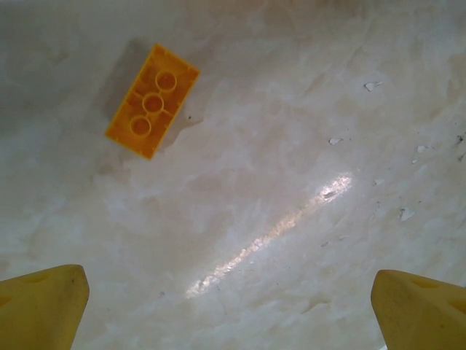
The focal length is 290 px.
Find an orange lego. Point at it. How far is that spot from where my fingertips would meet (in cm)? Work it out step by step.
Where the fingertips would meet: pixel (230, 282), depth ≈ 9.4 cm
Orange lego: pixel (154, 100), depth ≈ 17.7 cm
Ahead = object depth − fingertip depth = 17.7 − 9.4 = 8.3 cm
Right of the fingertips ≈ -4.6 cm
Down from the fingertips ≈ -8.2 cm
Distance = √(ahead² + right² + down²) = √(8.3² + (-4.6)² + (-8.2)²) = 12.5 cm
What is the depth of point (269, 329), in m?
0.241
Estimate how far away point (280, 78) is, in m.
0.210
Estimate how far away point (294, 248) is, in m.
0.234
